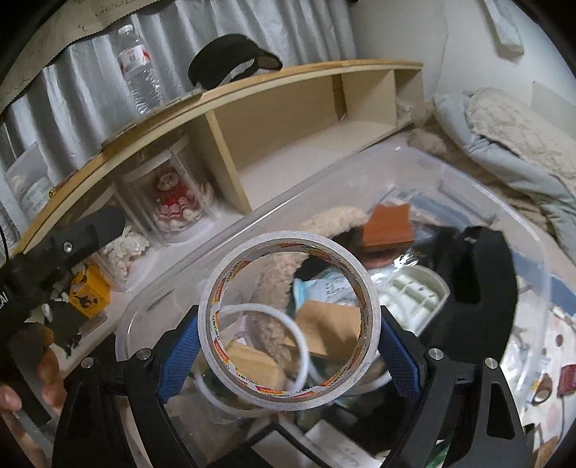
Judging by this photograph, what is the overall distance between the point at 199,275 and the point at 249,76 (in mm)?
555

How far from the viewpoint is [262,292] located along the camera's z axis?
0.161 meters

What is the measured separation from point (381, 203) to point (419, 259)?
94mm

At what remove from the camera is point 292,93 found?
2.135 feet

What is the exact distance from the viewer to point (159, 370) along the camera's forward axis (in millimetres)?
62

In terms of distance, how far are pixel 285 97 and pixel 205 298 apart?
769 mm

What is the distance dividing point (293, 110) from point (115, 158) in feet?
2.074

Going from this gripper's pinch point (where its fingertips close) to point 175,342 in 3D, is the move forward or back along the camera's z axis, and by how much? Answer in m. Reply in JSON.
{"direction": "back", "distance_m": 0.052}

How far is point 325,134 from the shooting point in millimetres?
768

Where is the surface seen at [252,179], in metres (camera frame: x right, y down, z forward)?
(-0.108, -0.197, 0.615)

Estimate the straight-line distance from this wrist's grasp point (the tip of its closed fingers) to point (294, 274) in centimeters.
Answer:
4.0

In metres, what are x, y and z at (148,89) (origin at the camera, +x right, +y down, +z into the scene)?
(-0.257, -0.288, 0.263)

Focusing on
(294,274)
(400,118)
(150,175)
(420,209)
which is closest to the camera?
(294,274)

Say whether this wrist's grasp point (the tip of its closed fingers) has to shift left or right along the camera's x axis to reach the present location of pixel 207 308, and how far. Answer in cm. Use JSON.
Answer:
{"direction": "left", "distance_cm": 4.1}

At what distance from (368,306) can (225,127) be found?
657mm

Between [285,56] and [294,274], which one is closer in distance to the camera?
[294,274]

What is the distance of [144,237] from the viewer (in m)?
0.446

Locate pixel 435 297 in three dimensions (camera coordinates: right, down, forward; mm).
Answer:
(106, 36, 134)

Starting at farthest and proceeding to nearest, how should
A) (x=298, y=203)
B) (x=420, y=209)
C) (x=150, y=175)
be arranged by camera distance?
(x=150, y=175) > (x=420, y=209) > (x=298, y=203)

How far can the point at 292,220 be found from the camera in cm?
19.0

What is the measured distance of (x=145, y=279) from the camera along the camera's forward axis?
43.3cm

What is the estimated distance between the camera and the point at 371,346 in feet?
0.296

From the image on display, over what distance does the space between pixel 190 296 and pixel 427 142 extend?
28.65 inches

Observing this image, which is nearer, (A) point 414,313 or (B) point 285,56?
(A) point 414,313

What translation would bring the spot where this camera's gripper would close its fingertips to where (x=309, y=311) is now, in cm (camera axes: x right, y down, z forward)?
(1.3, 1.1, 2.9)

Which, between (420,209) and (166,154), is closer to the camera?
(420,209)

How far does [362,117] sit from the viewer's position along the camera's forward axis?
0.800 m
